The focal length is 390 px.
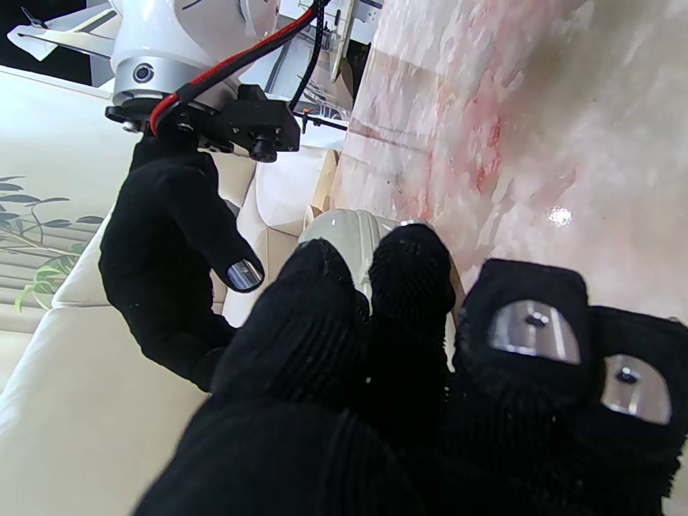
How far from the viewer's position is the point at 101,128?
3.032 ft

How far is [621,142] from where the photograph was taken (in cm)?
14.9

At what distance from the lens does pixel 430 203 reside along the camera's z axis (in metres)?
0.322

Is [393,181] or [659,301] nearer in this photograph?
[659,301]

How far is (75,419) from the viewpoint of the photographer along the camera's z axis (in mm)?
470

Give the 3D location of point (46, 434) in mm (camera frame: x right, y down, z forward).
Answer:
(-326, 194, 448)

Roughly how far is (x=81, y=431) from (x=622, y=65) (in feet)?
1.930

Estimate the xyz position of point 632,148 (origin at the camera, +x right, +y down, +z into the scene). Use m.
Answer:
(0.112, -0.043, 0.144)

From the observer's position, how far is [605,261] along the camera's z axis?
0.478 ft

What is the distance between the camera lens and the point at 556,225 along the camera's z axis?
17.6 cm

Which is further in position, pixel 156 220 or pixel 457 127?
pixel 457 127

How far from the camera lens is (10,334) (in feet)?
1.698

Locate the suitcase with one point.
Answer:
(342,236)

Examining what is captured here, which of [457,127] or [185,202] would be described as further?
[457,127]

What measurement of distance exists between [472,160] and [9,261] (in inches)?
25.95

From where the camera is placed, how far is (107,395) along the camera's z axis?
0.500 metres

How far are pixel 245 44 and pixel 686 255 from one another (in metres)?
0.251

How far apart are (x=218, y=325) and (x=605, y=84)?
255 mm
